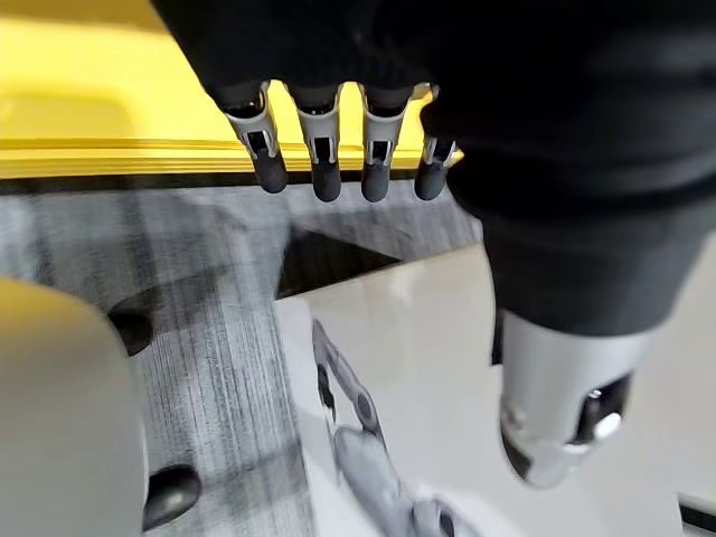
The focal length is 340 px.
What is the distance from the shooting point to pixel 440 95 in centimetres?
6.0

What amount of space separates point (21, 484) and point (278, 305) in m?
0.481

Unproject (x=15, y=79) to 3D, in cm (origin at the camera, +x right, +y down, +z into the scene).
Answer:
(-33.2, -18.6, 31.0)

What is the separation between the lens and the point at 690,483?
128mm

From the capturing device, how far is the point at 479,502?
229mm

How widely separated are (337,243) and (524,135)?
62.3cm

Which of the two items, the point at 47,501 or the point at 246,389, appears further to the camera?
the point at 246,389

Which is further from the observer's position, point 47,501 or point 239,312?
point 239,312

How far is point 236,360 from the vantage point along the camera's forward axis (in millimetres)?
557

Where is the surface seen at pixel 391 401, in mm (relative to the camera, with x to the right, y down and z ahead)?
(22, 112, 304)

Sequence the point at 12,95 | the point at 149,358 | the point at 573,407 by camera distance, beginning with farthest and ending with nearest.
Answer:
the point at 149,358, the point at 12,95, the point at 573,407

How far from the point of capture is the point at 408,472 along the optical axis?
0.298 metres

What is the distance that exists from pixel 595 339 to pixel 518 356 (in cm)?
2.0

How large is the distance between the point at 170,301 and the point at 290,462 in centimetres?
33.3

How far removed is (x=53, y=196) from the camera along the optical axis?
0.478 metres

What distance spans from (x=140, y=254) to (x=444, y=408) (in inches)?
19.85

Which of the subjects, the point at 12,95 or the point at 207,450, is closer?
the point at 12,95

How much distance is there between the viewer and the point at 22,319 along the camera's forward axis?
137 millimetres

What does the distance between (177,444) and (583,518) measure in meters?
0.528

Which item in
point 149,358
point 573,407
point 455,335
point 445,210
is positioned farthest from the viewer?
point 445,210

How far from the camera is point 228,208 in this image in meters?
0.584

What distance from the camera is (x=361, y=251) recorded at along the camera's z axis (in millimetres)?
688

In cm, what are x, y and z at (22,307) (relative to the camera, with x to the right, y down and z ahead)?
(-14.7, 1.3, 14.2)
